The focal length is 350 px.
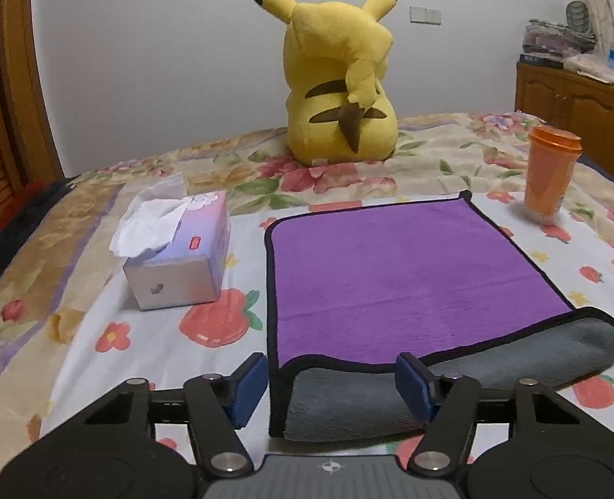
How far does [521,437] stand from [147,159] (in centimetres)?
99.0

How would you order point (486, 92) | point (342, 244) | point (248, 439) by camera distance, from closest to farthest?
point (248, 439)
point (342, 244)
point (486, 92)

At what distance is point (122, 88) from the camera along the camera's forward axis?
4.536 ft

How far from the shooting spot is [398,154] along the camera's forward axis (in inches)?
28.85

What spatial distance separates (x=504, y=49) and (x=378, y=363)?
201.2 centimetres

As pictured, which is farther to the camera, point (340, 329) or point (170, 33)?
point (170, 33)

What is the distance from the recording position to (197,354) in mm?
273

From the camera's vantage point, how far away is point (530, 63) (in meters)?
1.399

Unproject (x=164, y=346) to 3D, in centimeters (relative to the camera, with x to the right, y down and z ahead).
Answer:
(-13.0, 8.4, 28.3)

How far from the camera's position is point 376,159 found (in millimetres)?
681

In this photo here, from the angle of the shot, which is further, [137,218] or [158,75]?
[158,75]

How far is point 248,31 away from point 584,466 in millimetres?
1712

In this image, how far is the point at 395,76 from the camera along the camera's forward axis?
154.9 cm

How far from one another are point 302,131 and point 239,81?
40.65 inches

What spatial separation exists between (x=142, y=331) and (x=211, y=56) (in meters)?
1.492

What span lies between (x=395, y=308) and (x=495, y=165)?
21.56 inches

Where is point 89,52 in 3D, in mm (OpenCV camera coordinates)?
(-1082, -994, 1234)

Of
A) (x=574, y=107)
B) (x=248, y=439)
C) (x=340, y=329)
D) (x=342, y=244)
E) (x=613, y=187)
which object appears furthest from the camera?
(x=574, y=107)

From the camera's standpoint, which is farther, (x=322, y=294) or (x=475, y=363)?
(x=322, y=294)

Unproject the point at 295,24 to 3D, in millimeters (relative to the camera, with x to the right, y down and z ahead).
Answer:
(-30, -432, 556)

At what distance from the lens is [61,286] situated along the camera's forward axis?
0.395 meters

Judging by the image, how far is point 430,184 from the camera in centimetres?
57.8

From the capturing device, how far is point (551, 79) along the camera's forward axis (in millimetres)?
1268
